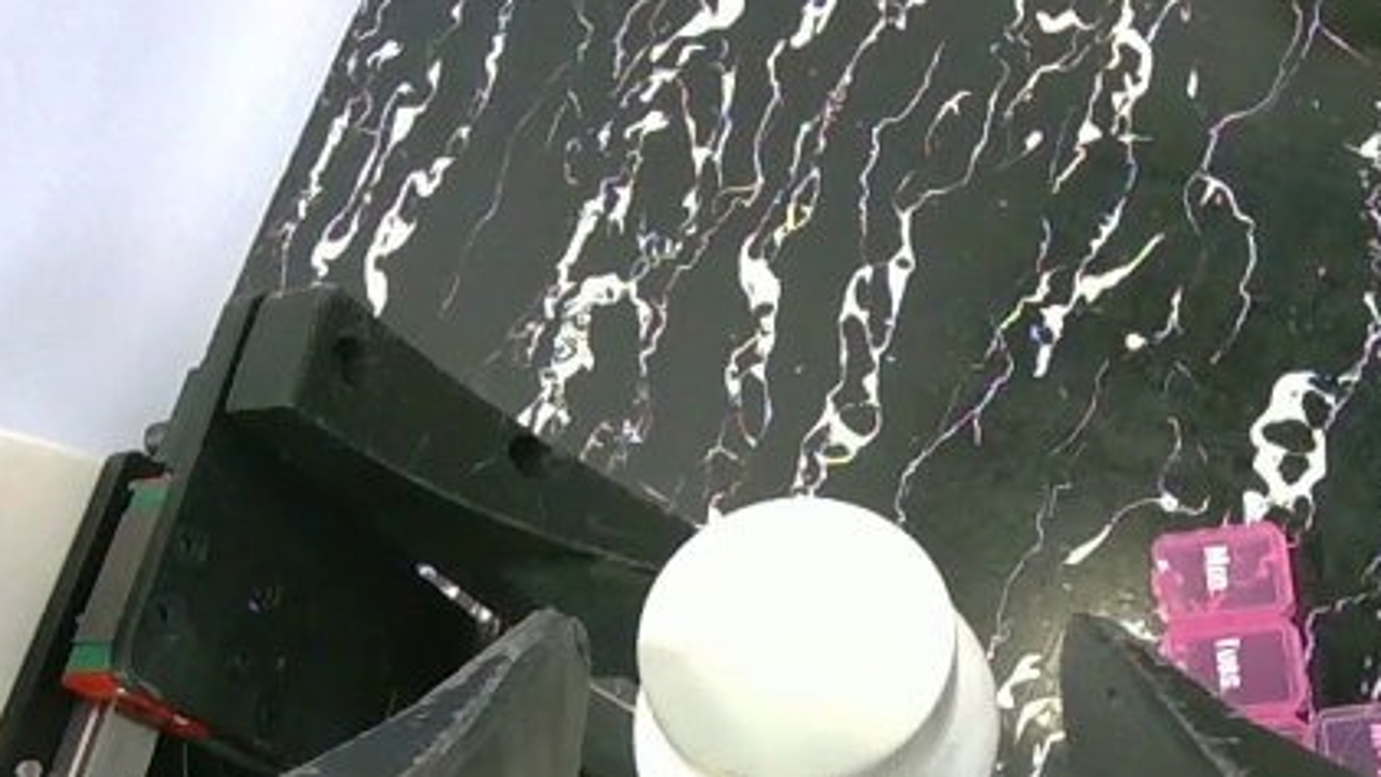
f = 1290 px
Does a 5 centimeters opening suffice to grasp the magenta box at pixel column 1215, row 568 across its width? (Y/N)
Y
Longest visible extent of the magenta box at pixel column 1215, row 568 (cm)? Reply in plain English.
The longest measurement of the magenta box at pixel column 1215, row 568 is around 4.0 centimeters.
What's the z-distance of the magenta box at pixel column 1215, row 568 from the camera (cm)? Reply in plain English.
In this image, the depth of the magenta box at pixel column 1215, row 568 is roughly 38.6 centimeters.
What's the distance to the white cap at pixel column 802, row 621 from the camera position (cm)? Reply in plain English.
Along the camera's viewing axis, the white cap at pixel column 802, row 621 is 15.4 centimeters out.
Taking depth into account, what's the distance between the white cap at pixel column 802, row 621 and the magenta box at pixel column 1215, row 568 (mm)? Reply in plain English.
The segment joining the white cap at pixel column 802, row 621 and the magenta box at pixel column 1215, row 568 has a length of 260 millimeters.
